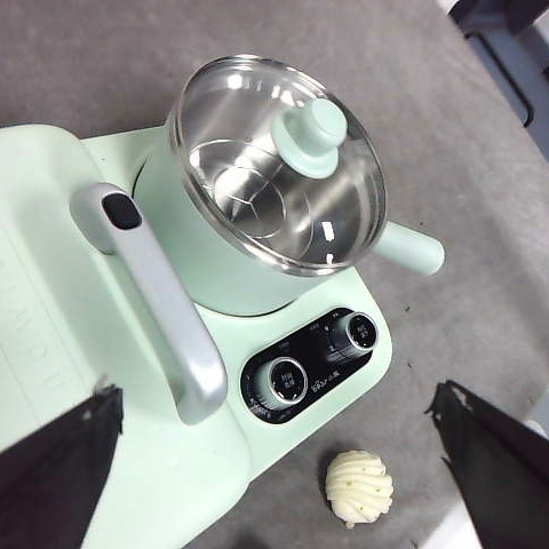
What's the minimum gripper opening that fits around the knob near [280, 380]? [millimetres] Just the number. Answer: 36
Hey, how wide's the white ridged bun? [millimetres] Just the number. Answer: 52
